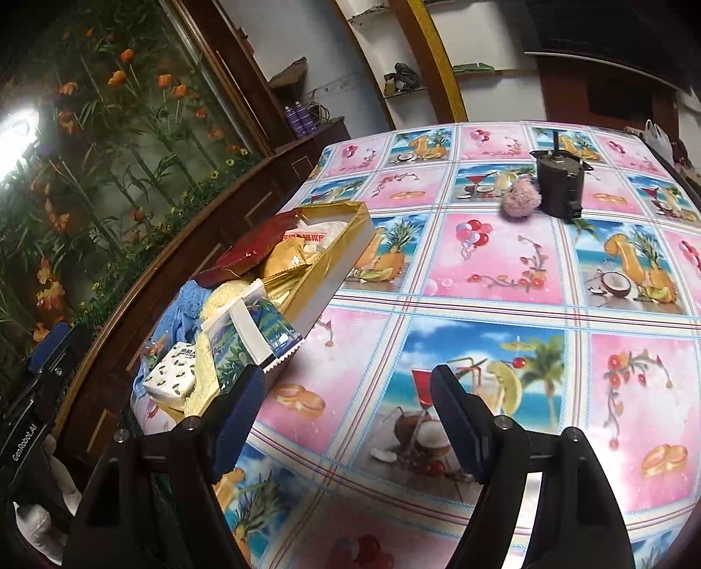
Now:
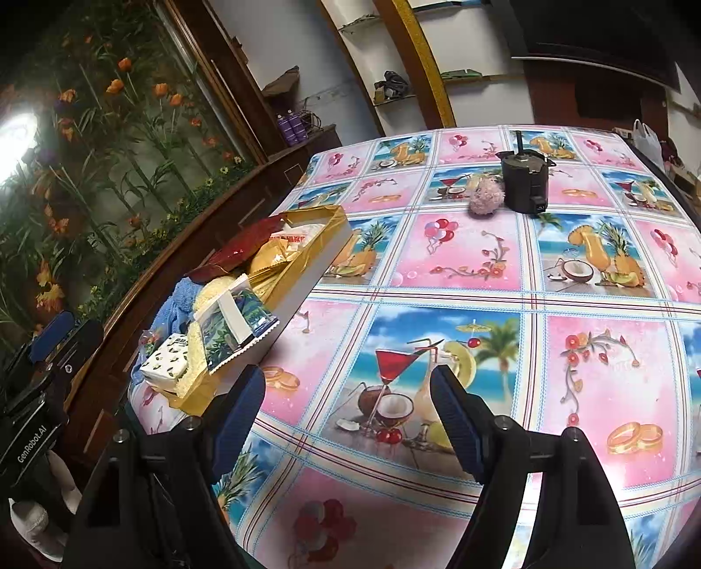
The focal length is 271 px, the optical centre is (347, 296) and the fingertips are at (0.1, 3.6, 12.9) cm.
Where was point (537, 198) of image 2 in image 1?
[574, 203]
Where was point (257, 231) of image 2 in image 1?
[270, 230]
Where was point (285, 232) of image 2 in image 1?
[301, 229]
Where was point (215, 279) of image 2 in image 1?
[225, 283]
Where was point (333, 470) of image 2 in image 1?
[367, 504]
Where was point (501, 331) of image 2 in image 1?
[546, 350]
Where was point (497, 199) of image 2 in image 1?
[534, 202]
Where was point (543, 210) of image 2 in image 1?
[578, 215]
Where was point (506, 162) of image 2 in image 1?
[542, 163]
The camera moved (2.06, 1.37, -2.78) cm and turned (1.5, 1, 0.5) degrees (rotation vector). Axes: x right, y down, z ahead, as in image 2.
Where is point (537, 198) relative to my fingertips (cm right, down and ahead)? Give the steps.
Same point in image 1: (574, 203)
Lens distortion: too large to triangulate
Estimated depth ≈ 22.1 cm
Right of the camera ≈ 20.2 cm
Down from the camera ≈ -10.4 cm
Offset = (right, down, depth) - fingertips = (20.2, -10.4, 22.1) - (0.1, 3.6, 12.9) = (20.1, -14.0, 9.2) cm
Between the fingers? no
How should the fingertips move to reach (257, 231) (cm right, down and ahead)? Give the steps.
Same point in image 1: (270, 230)
Lens distortion: small
With the camera's turn undone = (270, 230) rotated by (-1.5, -1, -0.5) degrees = (265, 238)
Parallax in x = 265 - 257 = 8 px, too small to triangulate
Estimated depth ≈ 32.6 cm
Right of the camera ≈ -11.5 cm
Down from the camera ≈ -8.3 cm
Offset = (right, down, depth) - fingertips = (-11.5, -8.3, 32.6) - (0.1, 3.6, 12.9) = (-11.6, -11.9, 19.7) cm
Between the fingers? no
